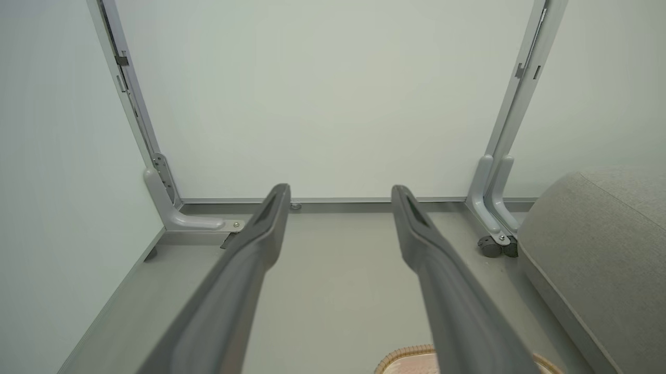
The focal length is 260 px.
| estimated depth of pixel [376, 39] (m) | 0.590 |
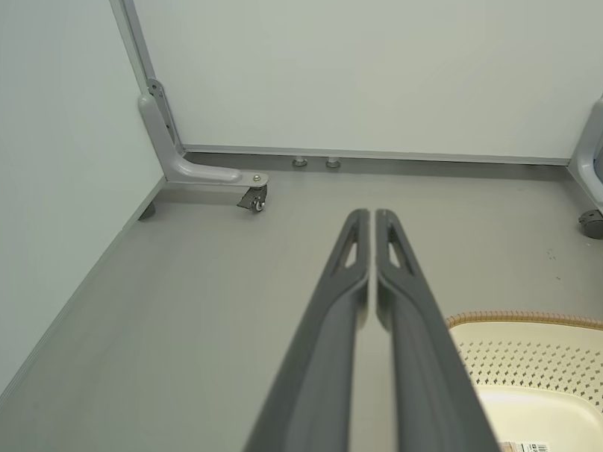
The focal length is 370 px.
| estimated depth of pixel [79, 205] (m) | 0.587 |
